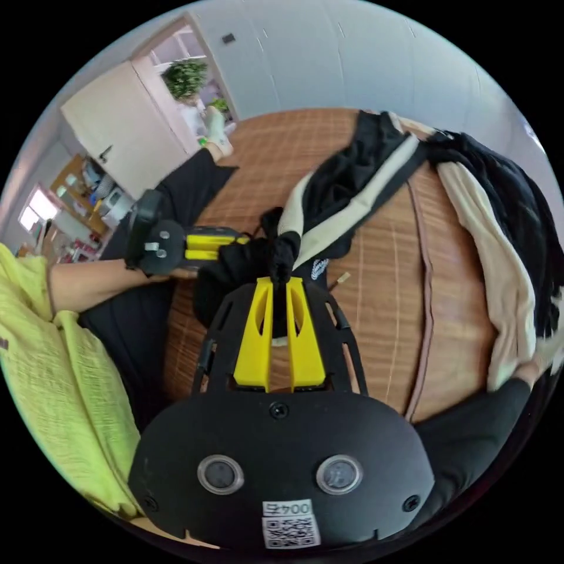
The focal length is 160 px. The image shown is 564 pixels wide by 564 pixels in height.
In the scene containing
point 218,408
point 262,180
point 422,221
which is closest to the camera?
point 218,408

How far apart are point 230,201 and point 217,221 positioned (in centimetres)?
6.3

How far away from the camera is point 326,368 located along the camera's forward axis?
0.209 feet

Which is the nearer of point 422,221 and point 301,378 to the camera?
point 301,378

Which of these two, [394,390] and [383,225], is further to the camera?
[383,225]

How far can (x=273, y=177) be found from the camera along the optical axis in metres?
0.360

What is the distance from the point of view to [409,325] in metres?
0.207

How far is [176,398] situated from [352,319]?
36.9 cm

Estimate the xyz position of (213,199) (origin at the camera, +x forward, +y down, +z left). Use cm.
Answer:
(39.1, -23.9, 19.1)

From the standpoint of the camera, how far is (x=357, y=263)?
10.16 inches

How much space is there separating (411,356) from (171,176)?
741mm

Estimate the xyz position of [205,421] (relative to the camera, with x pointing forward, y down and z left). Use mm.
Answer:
(40, 44, 25)

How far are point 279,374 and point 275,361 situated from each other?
0.021 m

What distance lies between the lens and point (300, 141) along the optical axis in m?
0.415

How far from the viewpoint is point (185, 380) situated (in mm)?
258

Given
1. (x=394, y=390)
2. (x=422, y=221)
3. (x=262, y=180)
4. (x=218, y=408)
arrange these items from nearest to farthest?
(x=218, y=408)
(x=394, y=390)
(x=422, y=221)
(x=262, y=180)

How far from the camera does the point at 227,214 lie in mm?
346

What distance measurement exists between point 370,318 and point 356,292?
45 millimetres

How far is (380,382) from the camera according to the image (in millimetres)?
191

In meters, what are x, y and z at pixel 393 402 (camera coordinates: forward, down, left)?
(0.174, 0.167, -0.160)

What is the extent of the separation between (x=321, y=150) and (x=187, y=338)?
0.584 metres

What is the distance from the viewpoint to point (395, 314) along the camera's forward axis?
0.219 metres

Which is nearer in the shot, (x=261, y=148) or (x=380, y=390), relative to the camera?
(x=380, y=390)
